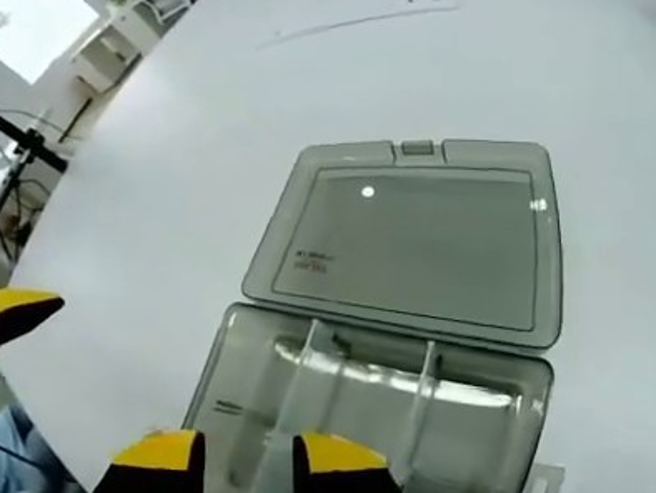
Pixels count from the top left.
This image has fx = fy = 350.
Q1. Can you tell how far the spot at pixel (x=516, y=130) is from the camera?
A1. 216 mm

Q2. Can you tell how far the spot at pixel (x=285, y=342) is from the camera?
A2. 205 mm

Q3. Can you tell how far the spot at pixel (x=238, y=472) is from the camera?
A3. 172 mm

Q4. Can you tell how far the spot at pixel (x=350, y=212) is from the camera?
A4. 207 mm

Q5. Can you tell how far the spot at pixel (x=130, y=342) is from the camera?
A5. 259 mm

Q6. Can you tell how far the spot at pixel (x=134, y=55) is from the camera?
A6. 3645 mm

